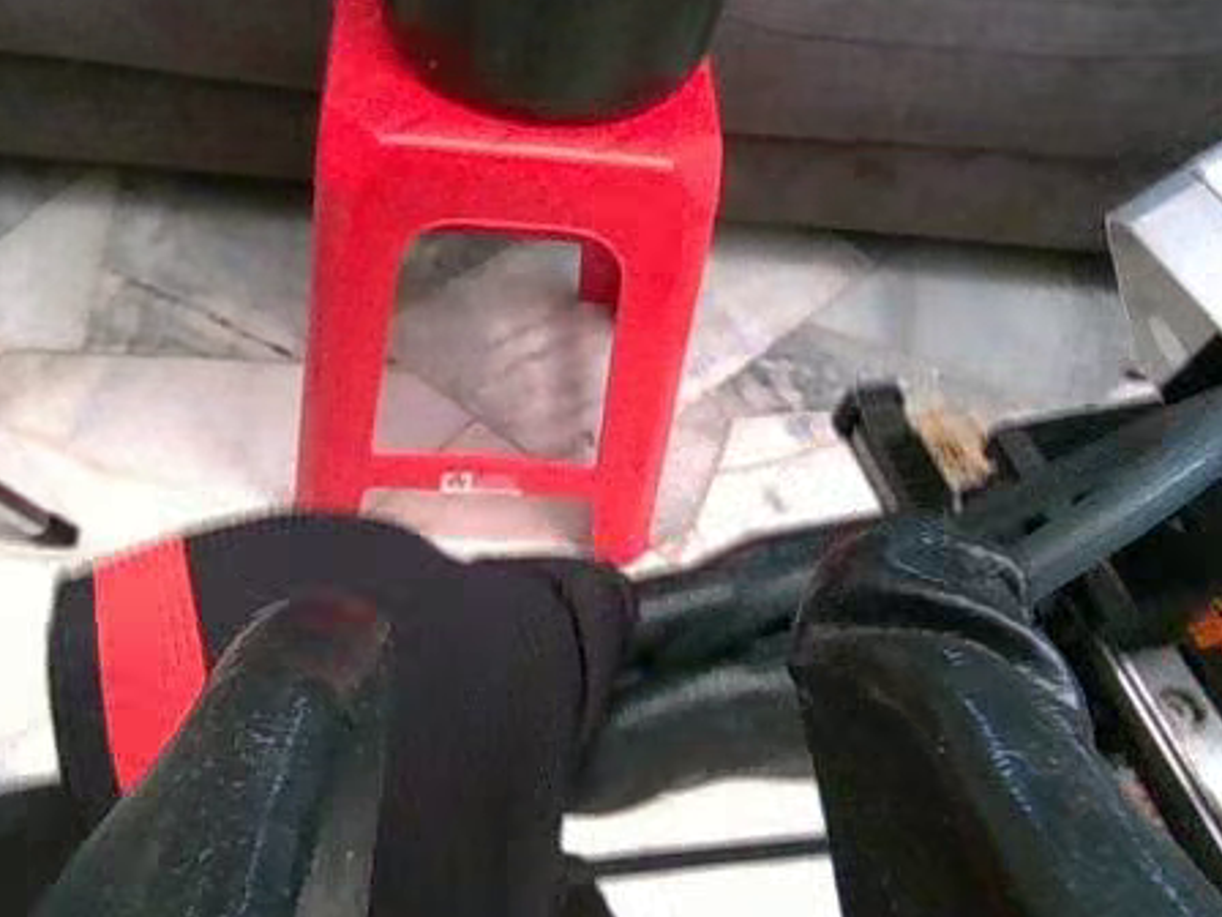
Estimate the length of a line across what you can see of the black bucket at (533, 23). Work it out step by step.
Physical span ≈ 20.1 cm
Endpoints: (394, 23), (716, 23)
Span in pixels = 716 − 394 = 322 px
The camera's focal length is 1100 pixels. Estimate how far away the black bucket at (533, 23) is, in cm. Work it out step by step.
Distance from the camera = focal length × physical span ÷ span in pixels = 1100 × 20.1 ÷ 322 = 68.7 cm
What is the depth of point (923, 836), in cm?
7.1
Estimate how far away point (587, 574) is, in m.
0.17
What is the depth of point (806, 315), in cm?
120.1
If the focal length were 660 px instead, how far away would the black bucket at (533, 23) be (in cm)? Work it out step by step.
Distance from the camera = focal length × physical span ÷ span in pixels = 660 × 20.1 ÷ 322 = 41.2 cm
